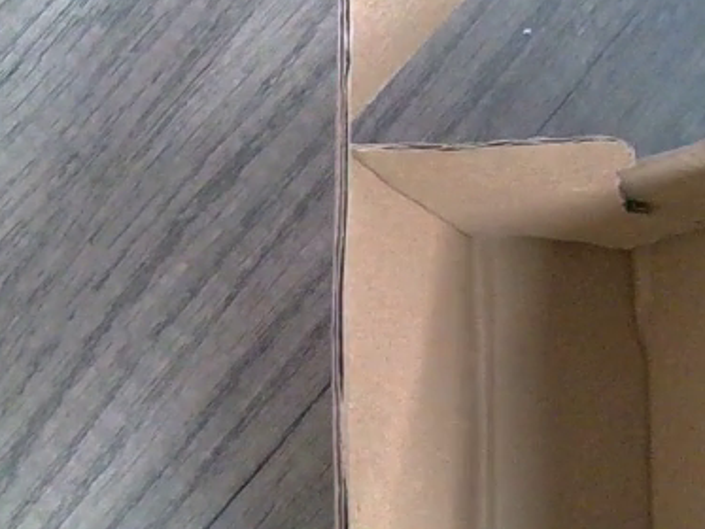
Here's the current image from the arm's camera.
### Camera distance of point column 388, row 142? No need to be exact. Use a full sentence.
The camera sees point column 388, row 142 at a depth of 217mm.

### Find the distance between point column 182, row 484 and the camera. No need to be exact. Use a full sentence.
The z-distance from the camera to point column 182, row 484 is 201mm.

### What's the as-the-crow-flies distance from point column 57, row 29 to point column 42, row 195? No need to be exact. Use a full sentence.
Measured in 3D, the distance from point column 57, row 29 to point column 42, row 195 is 47mm.

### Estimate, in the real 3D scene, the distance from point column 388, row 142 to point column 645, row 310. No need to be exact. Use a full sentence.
Point column 645, row 310 lies at a distance from point column 388, row 142 of about 88mm.

